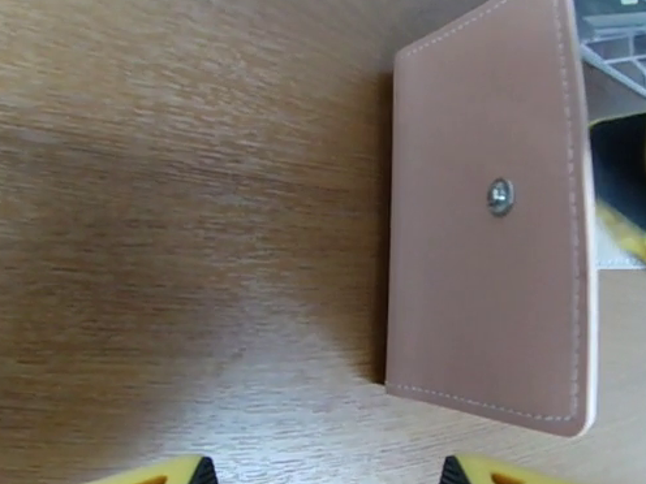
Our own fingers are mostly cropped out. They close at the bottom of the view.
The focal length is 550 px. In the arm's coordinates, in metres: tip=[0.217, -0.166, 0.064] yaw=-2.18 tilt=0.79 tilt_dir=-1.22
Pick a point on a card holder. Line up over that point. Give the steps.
Card holder: pixel (485, 207)
Where the gripper would land: (240, 406)
Error right in the picture: about 0.041 m
Error up in the picture: about 0.051 m
Picture right, in the arm's axes = (cos(yaw), sin(yaw)) = (cos(-2.18), sin(-2.18)) = (-0.572, -0.820)
Picture up, in the arm's axes = (-sin(yaw), cos(yaw)) = (0.820, -0.572)
Move = error right * picture right + error up * picture up = 0.041 * (-0.572, -0.820) + 0.051 * (0.820, -0.572) = (0.018, -0.063) m
Target = tip + move = (0.217, -0.166) + (0.018, -0.063) = (0.235, -0.229) m
Length of the move = sqrt(0.018^2 + (-0.063)^2) = 0.066 m
Lined up already (within 0.02 m)? 0.066 >= 0.02, so no
